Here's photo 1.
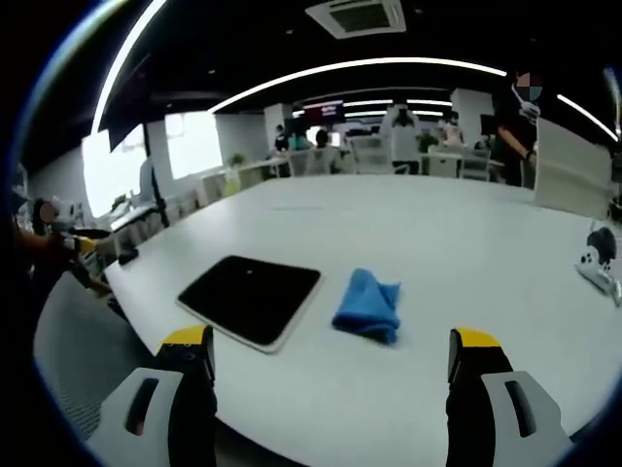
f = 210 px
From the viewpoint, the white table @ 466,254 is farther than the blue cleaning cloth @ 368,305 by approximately 10.3 centimeters.
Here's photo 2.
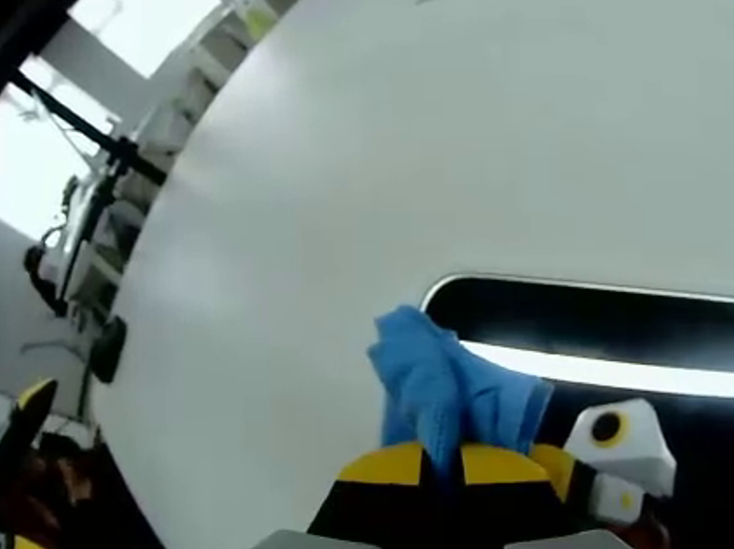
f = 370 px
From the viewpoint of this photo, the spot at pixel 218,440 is 21.6 centimeters away.
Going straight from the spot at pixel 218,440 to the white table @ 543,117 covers 28.0 centimeters.
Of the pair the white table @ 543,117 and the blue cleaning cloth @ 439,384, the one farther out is the white table.
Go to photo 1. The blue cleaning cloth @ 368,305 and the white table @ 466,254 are 24.9 centimeters apart.
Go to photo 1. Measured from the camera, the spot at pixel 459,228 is 41.9 centimeters away.
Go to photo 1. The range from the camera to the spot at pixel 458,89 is 327.6 centimeters.
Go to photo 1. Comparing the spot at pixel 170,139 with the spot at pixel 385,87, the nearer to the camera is the spot at pixel 170,139.
